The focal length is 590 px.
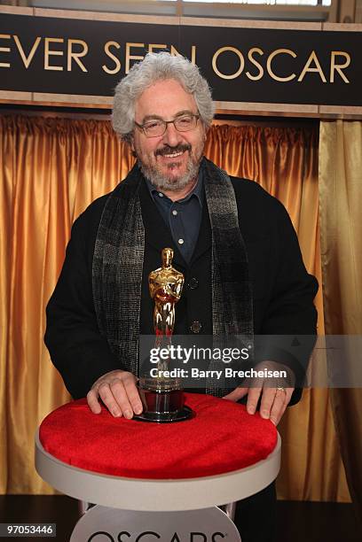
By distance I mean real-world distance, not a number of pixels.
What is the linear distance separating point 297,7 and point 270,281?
0.88m

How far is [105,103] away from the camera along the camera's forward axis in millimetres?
1753

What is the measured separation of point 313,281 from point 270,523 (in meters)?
0.60

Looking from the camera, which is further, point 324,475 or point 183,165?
point 324,475

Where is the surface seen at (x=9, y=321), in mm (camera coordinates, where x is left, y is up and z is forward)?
(680, -199, 2340)

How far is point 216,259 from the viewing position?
1.36 meters

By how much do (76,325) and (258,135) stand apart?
125 centimetres

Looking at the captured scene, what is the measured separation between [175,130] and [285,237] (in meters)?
0.41

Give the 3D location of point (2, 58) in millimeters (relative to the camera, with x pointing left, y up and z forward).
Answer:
(502, 599, 1658)

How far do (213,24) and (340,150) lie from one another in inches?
25.6

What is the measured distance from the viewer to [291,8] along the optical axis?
1751mm

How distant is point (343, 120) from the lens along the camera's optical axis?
2010 millimetres

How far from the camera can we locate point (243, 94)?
1.76 metres

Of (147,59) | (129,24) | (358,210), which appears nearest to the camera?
(147,59)

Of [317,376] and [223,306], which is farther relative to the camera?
[317,376]

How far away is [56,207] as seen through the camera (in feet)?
7.63

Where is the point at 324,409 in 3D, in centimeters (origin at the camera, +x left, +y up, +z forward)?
(-58, -57, 241)

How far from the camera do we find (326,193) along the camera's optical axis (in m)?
2.10

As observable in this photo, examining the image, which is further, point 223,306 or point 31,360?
point 31,360

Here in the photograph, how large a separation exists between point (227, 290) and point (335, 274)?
0.91m

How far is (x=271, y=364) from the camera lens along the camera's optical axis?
112 centimetres

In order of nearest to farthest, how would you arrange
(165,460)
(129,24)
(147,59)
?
(165,460)
(147,59)
(129,24)

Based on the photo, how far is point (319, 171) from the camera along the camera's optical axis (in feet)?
6.88
